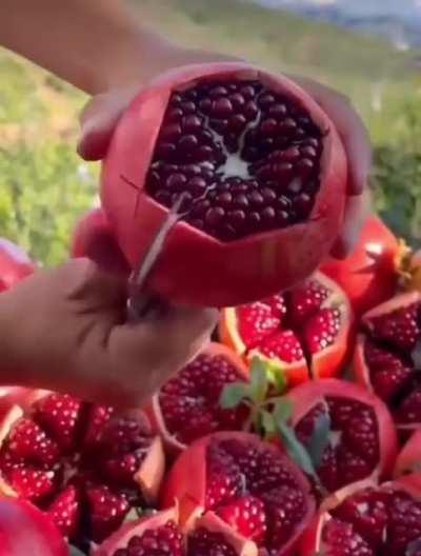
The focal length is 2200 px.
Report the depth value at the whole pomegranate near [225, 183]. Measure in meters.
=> The depth is 0.978 meters.
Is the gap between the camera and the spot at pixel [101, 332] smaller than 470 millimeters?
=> nope
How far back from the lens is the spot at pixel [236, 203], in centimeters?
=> I'd estimate 97.2 centimeters.
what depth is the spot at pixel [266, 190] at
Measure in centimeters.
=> Roughly 97.8 centimeters.
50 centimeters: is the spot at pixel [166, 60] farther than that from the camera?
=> yep
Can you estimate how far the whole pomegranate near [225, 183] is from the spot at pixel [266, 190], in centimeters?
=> Around 1.8 centimeters, point to point.
